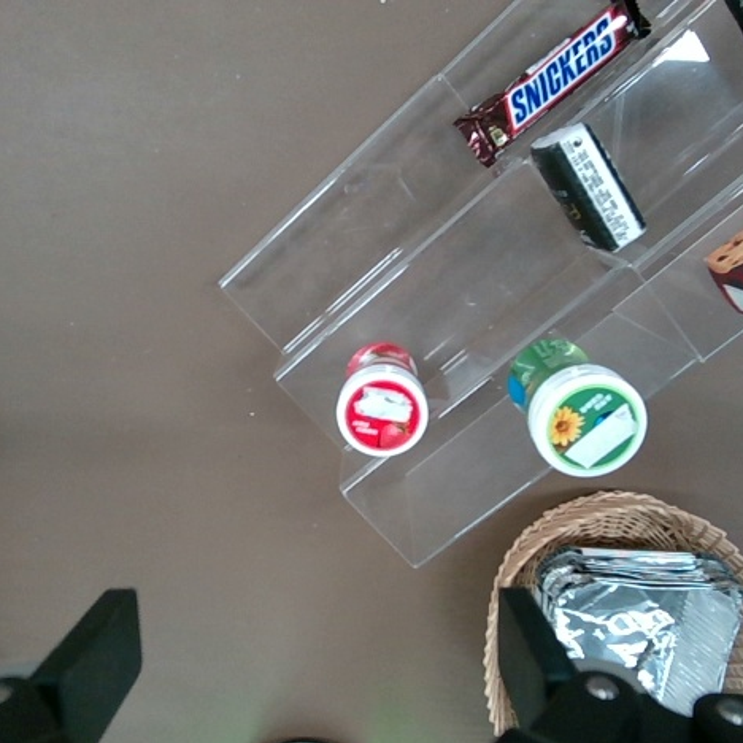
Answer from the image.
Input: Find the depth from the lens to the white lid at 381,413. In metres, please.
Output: 0.367 m
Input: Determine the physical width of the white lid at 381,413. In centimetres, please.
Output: 5.4 cm
